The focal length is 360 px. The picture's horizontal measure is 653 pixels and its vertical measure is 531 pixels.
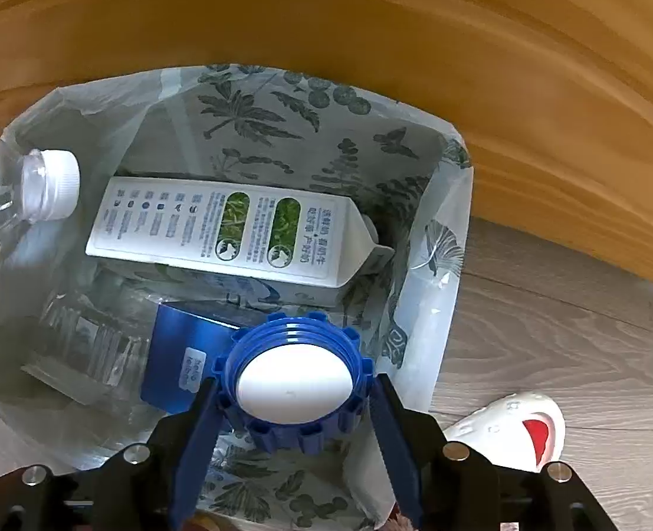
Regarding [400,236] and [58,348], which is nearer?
[58,348]

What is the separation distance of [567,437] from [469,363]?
0.185 metres

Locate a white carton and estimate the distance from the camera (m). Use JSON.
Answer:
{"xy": [235, 236], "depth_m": 0.248}

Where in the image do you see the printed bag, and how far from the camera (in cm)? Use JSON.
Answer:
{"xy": [442, 266], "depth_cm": 15.1}

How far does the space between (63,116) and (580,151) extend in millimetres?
295

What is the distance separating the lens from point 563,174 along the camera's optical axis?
17.8 centimetres

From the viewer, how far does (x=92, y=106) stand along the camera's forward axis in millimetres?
164

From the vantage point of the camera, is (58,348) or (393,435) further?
(58,348)

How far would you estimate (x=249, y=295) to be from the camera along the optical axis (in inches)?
10.92

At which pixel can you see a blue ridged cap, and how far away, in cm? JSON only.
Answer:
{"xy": [294, 384], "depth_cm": 11.8}

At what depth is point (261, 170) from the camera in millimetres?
243

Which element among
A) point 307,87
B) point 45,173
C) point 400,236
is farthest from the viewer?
point 400,236

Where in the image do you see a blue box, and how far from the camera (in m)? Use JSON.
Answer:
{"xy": [182, 360], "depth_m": 0.181}

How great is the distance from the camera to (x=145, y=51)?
0.137 metres

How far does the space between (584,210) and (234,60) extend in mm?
240

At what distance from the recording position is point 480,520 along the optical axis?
5.0 centimetres

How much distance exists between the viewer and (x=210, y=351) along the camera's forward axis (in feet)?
0.594

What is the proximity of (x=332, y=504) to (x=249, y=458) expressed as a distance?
0.186 feet

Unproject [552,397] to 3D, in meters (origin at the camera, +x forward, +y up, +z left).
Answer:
(0.341, -0.145, -0.265)

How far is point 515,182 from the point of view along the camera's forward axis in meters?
0.206

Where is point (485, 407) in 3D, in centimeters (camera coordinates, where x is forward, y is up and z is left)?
(32.5, -14.1, -16.4)
